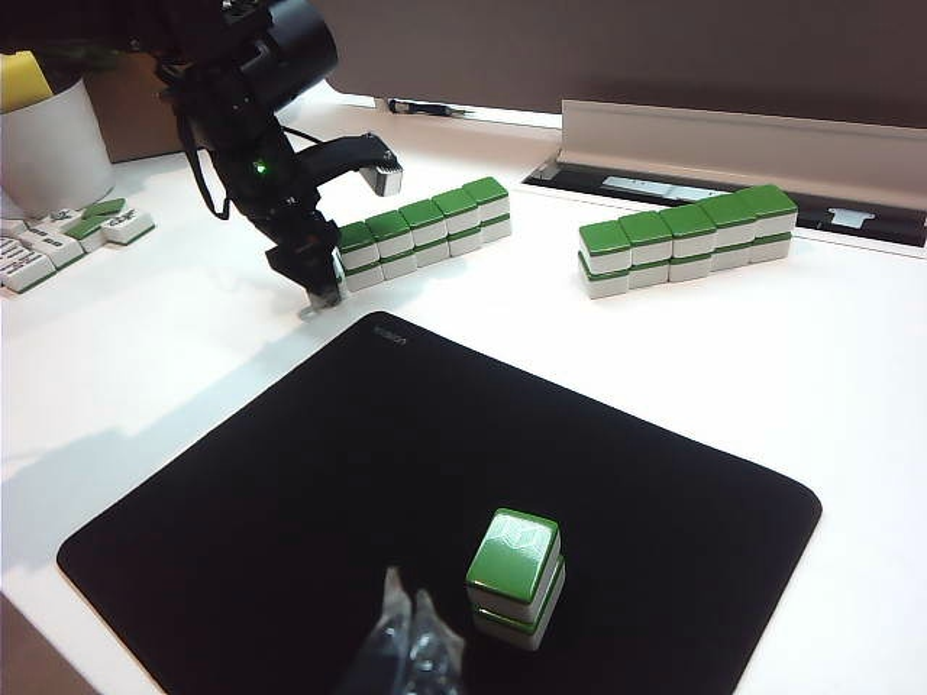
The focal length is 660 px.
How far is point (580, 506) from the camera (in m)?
0.379
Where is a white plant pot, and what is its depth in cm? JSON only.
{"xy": [55, 159], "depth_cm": 76.5}
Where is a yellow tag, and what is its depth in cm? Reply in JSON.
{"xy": [23, 87], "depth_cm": 70.9}
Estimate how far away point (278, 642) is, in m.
0.340
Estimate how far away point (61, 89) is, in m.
0.775
